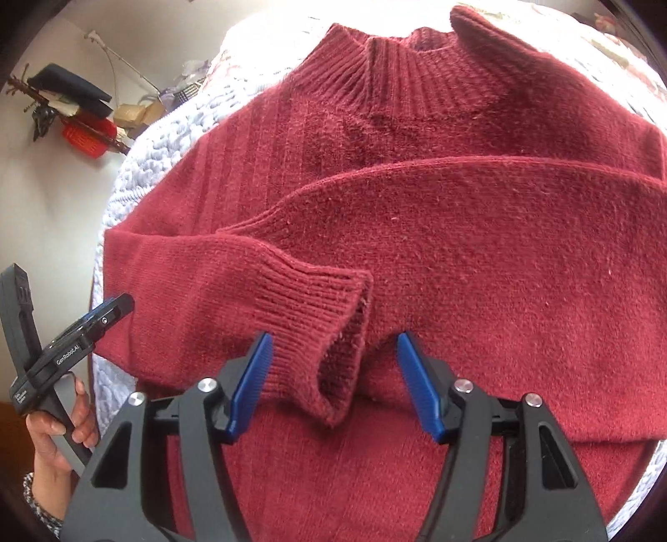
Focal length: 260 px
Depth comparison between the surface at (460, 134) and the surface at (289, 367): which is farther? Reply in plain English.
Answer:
the surface at (289, 367)
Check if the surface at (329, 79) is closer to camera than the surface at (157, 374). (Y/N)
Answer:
Y
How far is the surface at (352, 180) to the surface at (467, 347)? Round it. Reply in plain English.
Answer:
Roughly 4 inches.
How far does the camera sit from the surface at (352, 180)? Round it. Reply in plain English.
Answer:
Approximately 5 inches.
